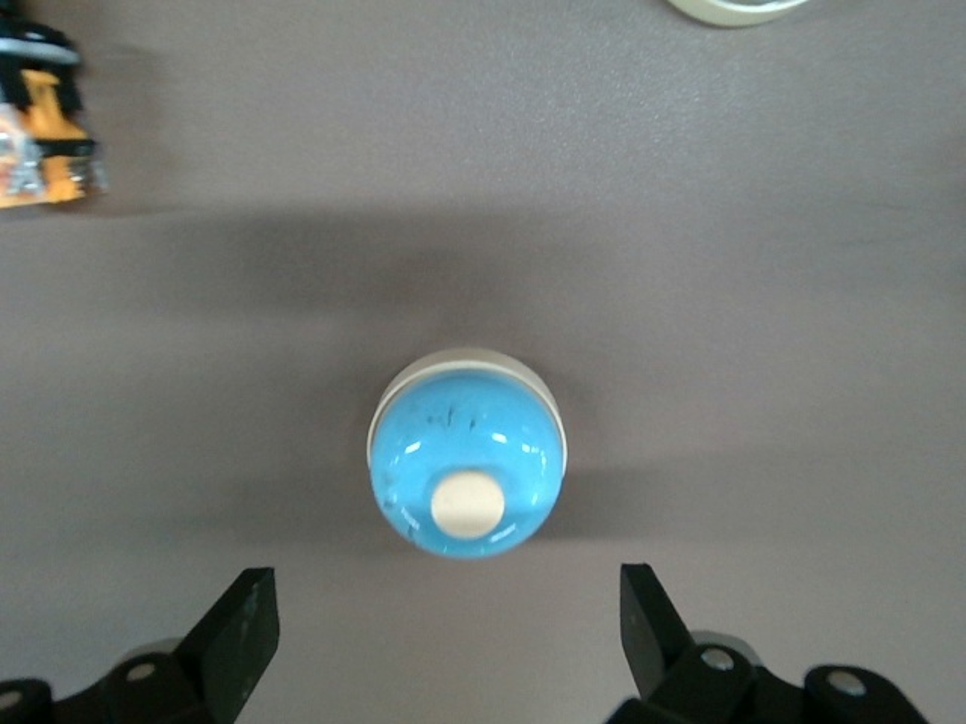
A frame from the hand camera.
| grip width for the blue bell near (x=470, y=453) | 5.9 centimeters. |
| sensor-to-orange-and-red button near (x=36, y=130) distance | 15.1 centimeters. |
